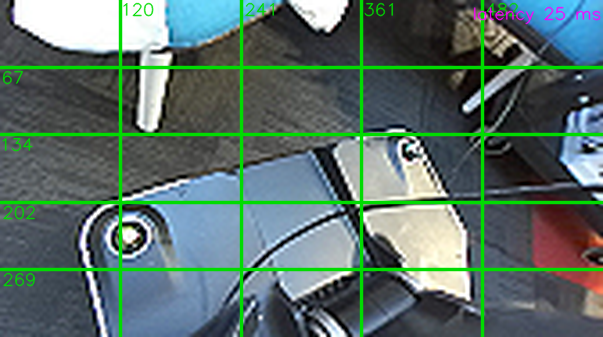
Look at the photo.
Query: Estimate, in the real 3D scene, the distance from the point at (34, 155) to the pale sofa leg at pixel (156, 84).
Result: Around 274 millimeters.
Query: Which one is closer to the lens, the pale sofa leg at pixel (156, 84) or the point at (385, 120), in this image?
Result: The pale sofa leg at pixel (156, 84) sits closer.
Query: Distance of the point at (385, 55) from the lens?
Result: Somewhere near 1157 millimeters.
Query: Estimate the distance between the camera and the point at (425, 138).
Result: Somewhere near 1162 millimeters.
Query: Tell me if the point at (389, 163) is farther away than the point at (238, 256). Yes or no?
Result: yes
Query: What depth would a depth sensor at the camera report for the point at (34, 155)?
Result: The depth is 621 millimeters.
